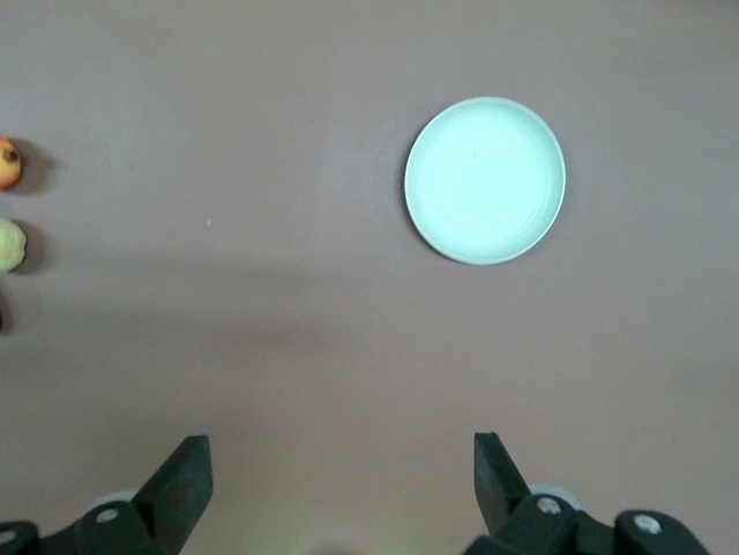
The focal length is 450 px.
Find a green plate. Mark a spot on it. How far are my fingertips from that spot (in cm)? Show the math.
Where the fingertips would meet: at (343, 442), depth ≈ 16.4 cm
Green plate: at (486, 162), depth ≈ 63.1 cm
Forward = object depth - fingertip depth = 63.1 - 16.4 = 46.7 cm
Right of the fingertips ≈ 17.2 cm
Down from the fingertips ≈ -22.5 cm
Straight-line distance = √(forward² + right² + down²) = √(46.7² + 17.2² + (-22.5)²) = 54.6 cm
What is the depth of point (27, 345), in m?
0.652
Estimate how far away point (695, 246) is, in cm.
65.3
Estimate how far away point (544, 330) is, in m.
0.664
